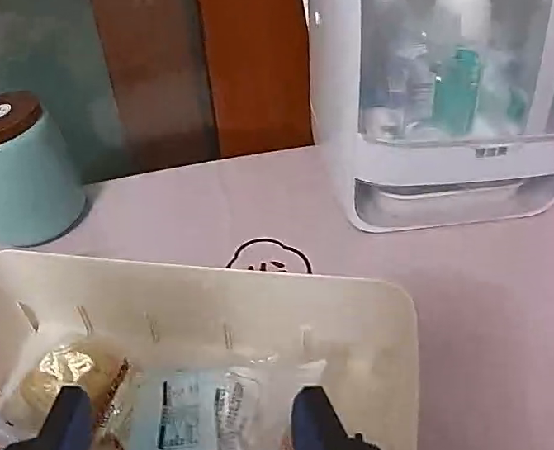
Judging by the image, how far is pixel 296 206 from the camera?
0.506 meters

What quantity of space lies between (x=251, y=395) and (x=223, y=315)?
98mm

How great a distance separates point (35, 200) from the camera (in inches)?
17.42

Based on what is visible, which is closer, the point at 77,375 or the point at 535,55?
the point at 77,375

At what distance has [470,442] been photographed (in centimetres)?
32.0

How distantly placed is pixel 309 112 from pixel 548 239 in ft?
0.986

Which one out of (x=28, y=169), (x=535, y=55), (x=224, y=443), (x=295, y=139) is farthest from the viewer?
(x=295, y=139)

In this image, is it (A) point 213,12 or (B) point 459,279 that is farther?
(A) point 213,12

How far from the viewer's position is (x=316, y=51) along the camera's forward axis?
0.429 m

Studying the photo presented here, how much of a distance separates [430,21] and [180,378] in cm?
31.9

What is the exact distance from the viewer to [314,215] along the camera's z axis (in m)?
0.496

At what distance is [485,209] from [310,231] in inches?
6.92

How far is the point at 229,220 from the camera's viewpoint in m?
0.494

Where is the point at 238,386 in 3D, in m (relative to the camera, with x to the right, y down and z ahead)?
(-0.020, 0.088, 0.265)

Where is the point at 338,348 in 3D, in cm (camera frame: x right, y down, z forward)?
(4.7, 8.9, 36.2)

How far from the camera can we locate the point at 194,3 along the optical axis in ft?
1.588

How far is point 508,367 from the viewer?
36.4 cm
